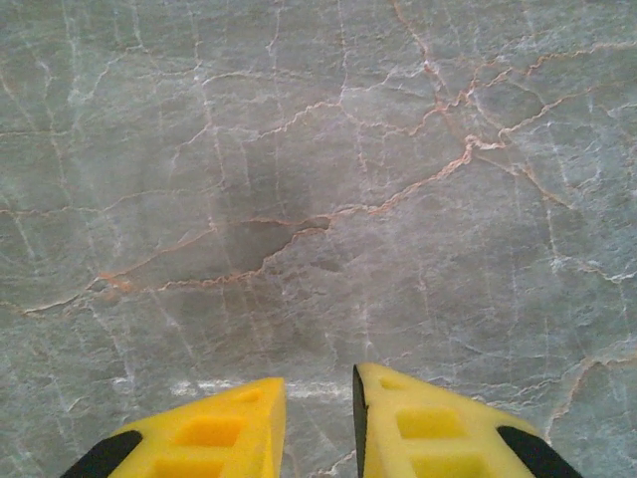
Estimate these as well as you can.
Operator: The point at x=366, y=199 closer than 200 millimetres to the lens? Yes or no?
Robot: Yes.
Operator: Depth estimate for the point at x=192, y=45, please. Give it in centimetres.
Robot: The point at x=192, y=45 sits about 11.7 centimetres away.
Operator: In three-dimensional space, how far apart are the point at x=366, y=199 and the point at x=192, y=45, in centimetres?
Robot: Close to 7.1 centimetres.
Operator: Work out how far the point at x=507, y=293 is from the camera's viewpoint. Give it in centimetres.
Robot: Estimated at 13.8 centimetres.
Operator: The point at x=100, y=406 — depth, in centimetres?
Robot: That's 12.4 centimetres.
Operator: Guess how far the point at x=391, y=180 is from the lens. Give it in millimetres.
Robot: It's about 129 millimetres away.
